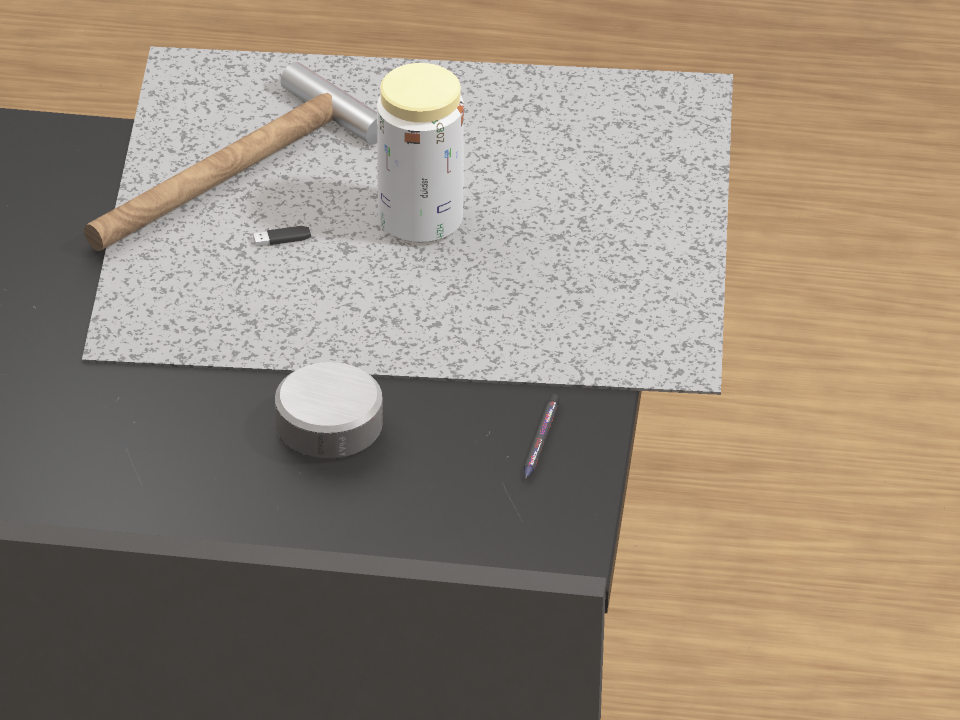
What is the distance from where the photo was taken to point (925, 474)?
439.6 centimetres

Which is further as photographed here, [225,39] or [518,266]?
[225,39]

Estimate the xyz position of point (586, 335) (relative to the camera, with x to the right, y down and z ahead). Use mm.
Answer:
(87, -20, 3394)

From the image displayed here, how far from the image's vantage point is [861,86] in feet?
16.139

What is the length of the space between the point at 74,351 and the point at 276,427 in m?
0.196

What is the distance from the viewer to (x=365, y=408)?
327.4cm

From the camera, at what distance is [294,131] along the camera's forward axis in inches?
140.59

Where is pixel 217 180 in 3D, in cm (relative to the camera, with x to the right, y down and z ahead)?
(-22.3, -15.2, 352.6)

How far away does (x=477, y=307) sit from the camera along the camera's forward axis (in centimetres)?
342.1

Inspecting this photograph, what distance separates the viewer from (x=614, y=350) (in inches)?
133.08

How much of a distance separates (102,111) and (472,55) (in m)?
0.449

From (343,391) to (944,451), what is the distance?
128.7 centimetres

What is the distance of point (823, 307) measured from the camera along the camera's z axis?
4.606m

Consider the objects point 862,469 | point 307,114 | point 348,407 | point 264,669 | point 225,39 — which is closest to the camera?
point 264,669

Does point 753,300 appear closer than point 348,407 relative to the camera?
No

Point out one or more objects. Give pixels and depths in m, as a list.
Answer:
- jar (420, 153): 3.416 m
- can (328, 410): 3.272 m

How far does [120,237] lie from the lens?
3472 mm

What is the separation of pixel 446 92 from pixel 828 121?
59.97 inches
